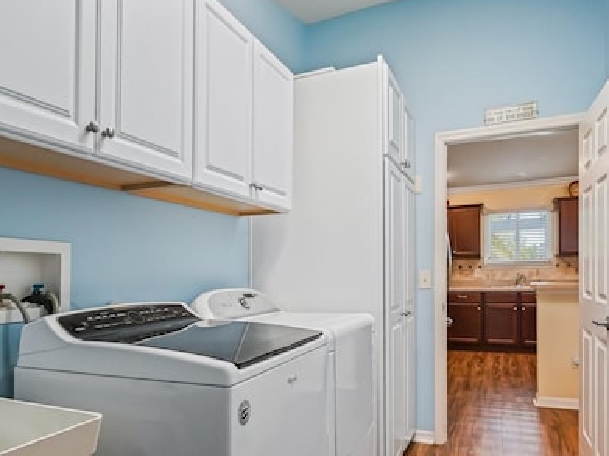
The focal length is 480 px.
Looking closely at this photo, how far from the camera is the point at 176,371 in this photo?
3.46ft

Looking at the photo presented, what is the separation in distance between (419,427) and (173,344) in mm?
2382

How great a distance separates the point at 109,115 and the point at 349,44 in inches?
99.7

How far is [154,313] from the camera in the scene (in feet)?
5.32

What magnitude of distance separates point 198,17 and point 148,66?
1.19 ft

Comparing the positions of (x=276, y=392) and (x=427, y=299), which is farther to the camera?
(x=427, y=299)

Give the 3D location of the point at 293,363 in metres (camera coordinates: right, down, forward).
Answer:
(-0.03, 0.39, 1.33)

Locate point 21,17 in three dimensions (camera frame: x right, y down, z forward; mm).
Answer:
(-612, -449, 1026)

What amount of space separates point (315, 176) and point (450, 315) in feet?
17.0

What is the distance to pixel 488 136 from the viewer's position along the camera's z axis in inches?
123

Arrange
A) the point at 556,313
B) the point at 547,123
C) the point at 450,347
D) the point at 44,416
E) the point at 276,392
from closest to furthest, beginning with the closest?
the point at 44,416
the point at 276,392
the point at 547,123
the point at 556,313
the point at 450,347

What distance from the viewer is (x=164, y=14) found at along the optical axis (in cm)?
149

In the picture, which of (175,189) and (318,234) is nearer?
(175,189)

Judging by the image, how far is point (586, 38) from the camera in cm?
297

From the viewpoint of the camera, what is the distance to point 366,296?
237cm

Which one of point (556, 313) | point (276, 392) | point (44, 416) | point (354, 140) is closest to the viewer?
point (44, 416)

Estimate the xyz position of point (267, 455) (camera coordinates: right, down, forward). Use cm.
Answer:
(-9, 56, 114)

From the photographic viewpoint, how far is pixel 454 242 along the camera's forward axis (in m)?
7.43

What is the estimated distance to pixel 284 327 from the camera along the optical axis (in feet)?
5.51

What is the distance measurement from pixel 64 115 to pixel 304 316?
135cm

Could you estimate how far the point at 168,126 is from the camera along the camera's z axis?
4.87 ft

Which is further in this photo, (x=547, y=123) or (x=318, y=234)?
(x=547, y=123)

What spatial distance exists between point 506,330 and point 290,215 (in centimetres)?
520
